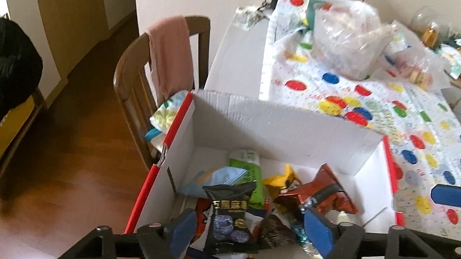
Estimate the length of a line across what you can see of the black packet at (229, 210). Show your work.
Physical size: about 6.8 cm
Edges: (229, 185), (230, 252)
Size in pixels = sqrt((230 - 229)^2 + (252 - 185)^2) = 67 px
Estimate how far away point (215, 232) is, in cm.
21.2
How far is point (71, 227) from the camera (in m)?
0.865
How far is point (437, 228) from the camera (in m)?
0.312
